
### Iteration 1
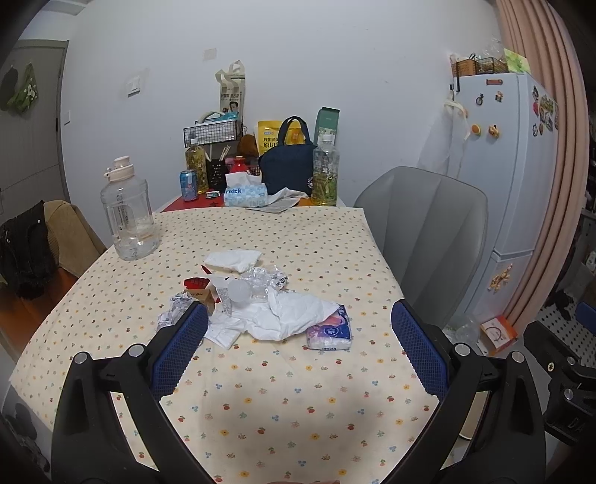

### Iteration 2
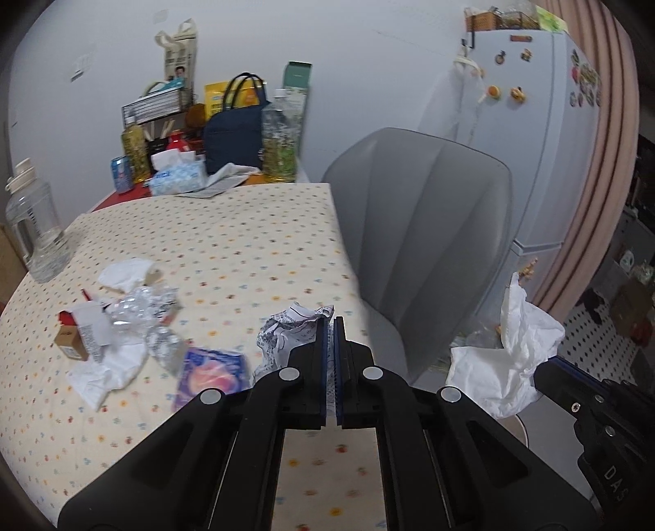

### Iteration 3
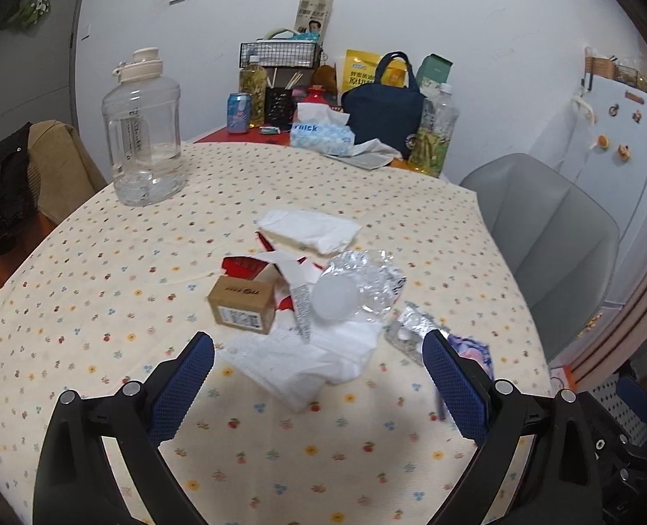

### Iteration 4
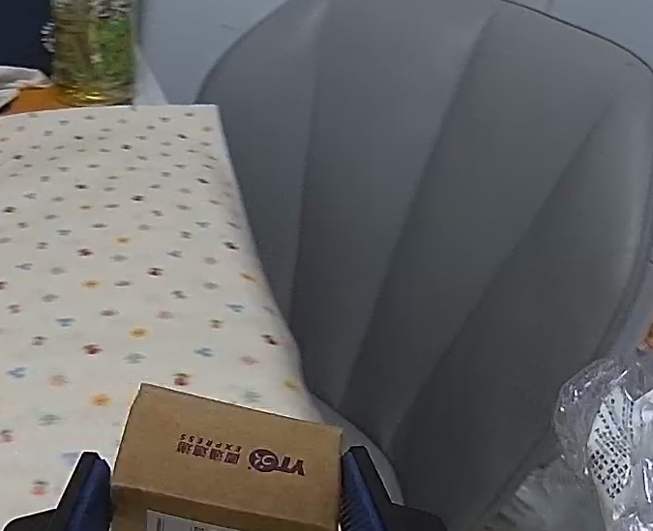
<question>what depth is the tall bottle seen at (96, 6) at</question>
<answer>about 48.8 cm</answer>
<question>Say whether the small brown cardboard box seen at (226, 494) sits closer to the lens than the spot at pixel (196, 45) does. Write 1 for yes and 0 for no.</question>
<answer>1</answer>
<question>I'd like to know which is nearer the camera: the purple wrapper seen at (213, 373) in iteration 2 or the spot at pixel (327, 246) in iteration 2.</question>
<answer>the purple wrapper seen at (213, 373) in iteration 2</answer>
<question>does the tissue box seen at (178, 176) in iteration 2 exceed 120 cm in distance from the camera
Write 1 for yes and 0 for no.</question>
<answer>0</answer>
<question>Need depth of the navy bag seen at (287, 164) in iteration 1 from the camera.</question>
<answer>about 76.4 cm</answer>
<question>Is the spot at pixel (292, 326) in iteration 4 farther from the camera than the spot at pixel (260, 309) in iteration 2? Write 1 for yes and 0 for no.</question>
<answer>1</answer>
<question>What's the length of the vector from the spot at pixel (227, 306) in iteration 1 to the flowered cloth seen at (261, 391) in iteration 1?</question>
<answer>about 13.4 cm</answer>
